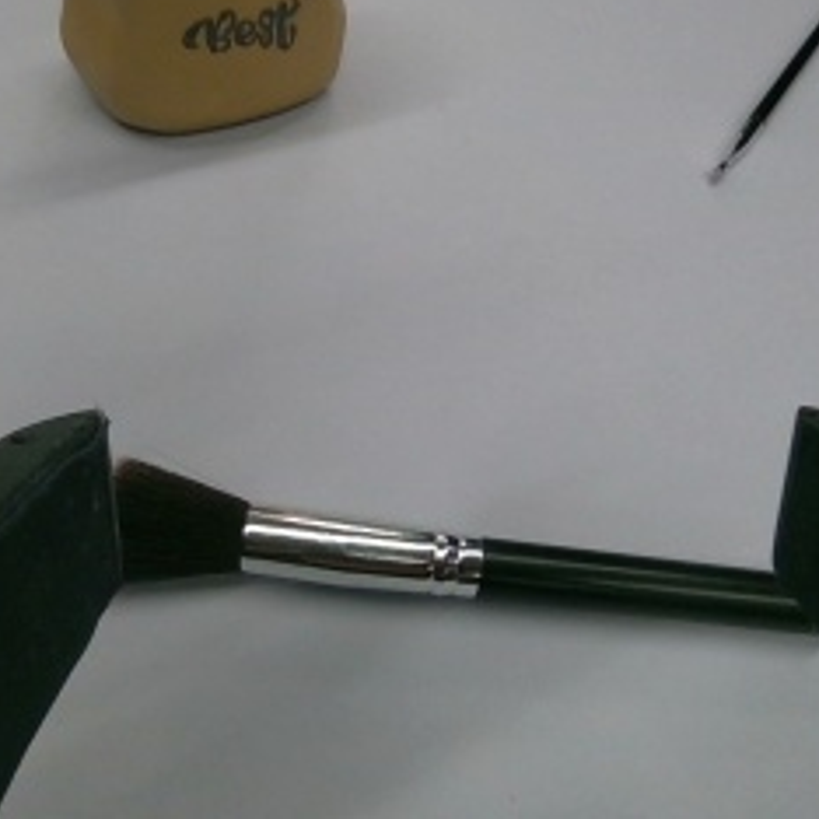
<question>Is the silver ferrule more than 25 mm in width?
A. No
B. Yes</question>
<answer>A</answer>
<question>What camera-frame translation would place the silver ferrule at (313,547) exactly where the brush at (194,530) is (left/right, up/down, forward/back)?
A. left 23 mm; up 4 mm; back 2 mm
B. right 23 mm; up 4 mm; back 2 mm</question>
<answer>A</answer>
